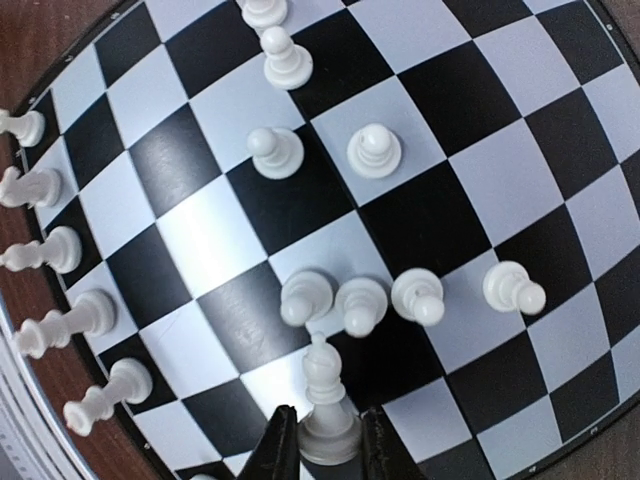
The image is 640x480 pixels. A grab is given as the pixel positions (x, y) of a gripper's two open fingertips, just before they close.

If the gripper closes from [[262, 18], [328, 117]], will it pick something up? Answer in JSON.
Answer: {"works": true}

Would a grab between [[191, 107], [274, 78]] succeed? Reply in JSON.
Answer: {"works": false, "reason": "finger_hits_object"}

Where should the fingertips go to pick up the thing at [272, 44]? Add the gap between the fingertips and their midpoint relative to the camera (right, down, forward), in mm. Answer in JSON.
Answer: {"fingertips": [[241, 92], [335, 43]], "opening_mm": 34, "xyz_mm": [-12, -54, 97]}

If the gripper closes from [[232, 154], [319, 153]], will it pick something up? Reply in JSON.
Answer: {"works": true}

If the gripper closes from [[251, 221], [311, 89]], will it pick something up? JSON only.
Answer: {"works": true}

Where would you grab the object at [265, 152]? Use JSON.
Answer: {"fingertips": [[243, 201], [313, 106]]}

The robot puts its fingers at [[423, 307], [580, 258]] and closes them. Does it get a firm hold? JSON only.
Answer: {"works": false, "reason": "blocked"}

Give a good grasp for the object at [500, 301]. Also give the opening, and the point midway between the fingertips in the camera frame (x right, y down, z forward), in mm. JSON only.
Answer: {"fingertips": [[480, 322], [531, 247]], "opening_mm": 28, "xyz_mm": [56, 15, 93]}

